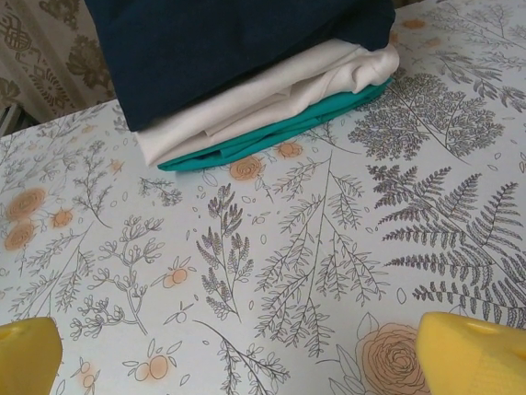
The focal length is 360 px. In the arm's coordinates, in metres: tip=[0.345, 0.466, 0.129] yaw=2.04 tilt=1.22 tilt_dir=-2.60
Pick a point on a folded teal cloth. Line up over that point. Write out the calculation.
Folded teal cloth: pixel (291, 127)
Going straight down, the gripper lands: below the image
Error right in the image ≈ 0.031 m
Error up in the image ≈ 0.210 m
Image right, in the arm's axes = (cos(yaw), sin(yaw)) = (cos(2.04), sin(2.04)) = (-0.452, 0.892)
Image up, in the arm's axes = (-sin(yaw), cos(yaw)) = (-0.892, -0.452)
Move = error right · image right + error up · image up = 0.031 · (-0.452, 0.892) + 0.210 · (-0.892, -0.452) = (-0.201, -0.067) m
Target = tip + move = (0.345, 0.466) + (-0.201, -0.067) = (0.144, 0.399) m
Distance to move = √((-0.201)² + (-0.067)²) = 0.212 m
Lined up to begin with (within 0.02 m)? 0.212 ≥ 0.02, so no
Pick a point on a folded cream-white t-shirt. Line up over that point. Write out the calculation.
Folded cream-white t-shirt: pixel (278, 93)
Going straight down, the gripper lands: below the image
Error right in the image ≈ 0.024 m
Error up in the image ≈ 0.212 m
Image right, in the arm's axes = (cos(yaw), sin(yaw)) = (cos(2.04), sin(2.04)) = (-0.452, 0.892)
Image up, in the arm's axes = (-sin(yaw), cos(yaw)) = (-0.892, -0.452)
Move = error right · image right + error up · image up = 0.024 · (-0.452, 0.892) + 0.212 · (-0.892, -0.452) = (-0.200, -0.074) m
Target = tip + move = (0.345, 0.466) + (-0.200, -0.074) = (0.145, 0.392) m
Distance to move = √((-0.200)² + (-0.074)²) = 0.213 m
Lined up to begin with (within 0.02 m)? 0.213 ≥ 0.02, so no
